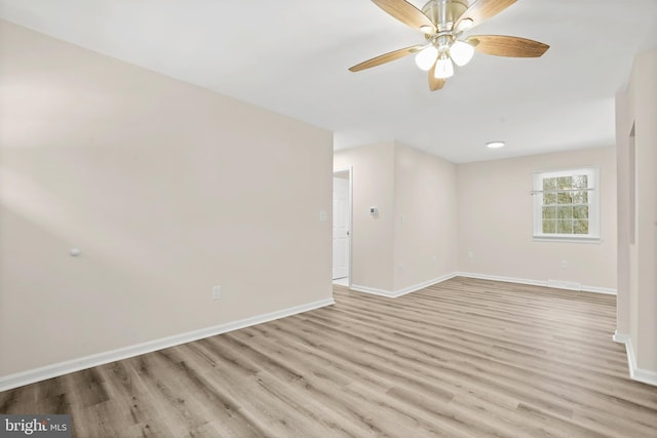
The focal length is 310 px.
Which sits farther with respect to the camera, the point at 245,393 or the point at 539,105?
the point at 539,105

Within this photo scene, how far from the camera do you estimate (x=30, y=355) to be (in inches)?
82.3

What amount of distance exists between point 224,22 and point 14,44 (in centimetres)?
141

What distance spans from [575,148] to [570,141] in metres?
0.62

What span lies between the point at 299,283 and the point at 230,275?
3.14 feet

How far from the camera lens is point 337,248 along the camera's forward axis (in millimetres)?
6152

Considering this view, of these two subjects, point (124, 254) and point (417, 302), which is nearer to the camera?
point (124, 254)

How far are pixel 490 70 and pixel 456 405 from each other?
2.50 meters

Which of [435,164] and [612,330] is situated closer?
[612,330]

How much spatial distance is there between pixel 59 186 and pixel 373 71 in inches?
99.3

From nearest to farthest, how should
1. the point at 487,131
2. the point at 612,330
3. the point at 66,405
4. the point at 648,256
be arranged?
the point at 66,405 < the point at 648,256 < the point at 612,330 < the point at 487,131

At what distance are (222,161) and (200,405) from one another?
2.12 m

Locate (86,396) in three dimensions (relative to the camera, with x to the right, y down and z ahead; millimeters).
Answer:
(-1508, 1108, 1935)

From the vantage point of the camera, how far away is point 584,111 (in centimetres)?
346

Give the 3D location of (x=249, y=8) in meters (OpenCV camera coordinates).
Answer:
(-0.47, -1.26, 1.86)

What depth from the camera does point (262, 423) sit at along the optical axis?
5.60 feet

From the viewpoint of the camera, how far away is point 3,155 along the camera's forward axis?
2004mm

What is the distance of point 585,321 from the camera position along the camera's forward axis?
3496mm

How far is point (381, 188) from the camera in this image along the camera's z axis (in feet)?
15.7

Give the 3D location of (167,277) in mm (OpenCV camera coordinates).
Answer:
(-1408, 513, 2717)

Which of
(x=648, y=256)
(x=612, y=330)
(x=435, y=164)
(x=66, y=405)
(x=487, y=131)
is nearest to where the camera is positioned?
(x=66, y=405)

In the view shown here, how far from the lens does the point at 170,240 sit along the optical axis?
9.00ft

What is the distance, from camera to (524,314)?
375 centimetres
